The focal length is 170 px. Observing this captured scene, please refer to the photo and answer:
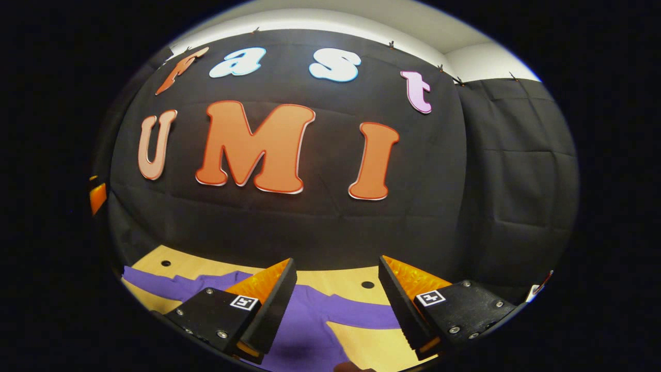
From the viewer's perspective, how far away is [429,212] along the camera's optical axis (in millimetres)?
678

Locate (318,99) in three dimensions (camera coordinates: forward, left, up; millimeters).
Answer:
(457, 43, 328)

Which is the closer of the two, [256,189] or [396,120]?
[256,189]

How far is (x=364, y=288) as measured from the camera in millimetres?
520

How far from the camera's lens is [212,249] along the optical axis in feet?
1.62

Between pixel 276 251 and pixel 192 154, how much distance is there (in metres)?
0.49

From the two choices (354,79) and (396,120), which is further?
(396,120)

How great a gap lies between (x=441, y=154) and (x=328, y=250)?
2.271ft

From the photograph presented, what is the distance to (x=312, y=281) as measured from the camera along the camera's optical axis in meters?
0.55

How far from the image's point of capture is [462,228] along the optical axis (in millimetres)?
663

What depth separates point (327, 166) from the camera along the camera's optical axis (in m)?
0.52

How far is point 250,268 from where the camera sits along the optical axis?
0.55 meters

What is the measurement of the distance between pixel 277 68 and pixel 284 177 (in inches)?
17.15

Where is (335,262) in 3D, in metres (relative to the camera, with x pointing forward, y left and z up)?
(0.636, -0.015, -0.345)

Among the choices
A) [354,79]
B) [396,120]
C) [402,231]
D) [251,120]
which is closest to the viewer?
[251,120]

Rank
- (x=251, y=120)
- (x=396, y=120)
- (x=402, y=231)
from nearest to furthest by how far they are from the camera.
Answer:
(x=251, y=120) → (x=396, y=120) → (x=402, y=231)

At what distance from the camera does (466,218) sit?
2.150ft

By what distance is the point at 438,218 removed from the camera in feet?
2.29

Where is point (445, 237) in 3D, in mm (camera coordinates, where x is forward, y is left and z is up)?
(685, -592, -282)

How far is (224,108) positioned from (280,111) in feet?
0.62

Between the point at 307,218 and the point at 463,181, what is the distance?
83.3cm

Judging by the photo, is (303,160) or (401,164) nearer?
(303,160)

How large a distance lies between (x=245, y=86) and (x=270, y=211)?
19.06 inches
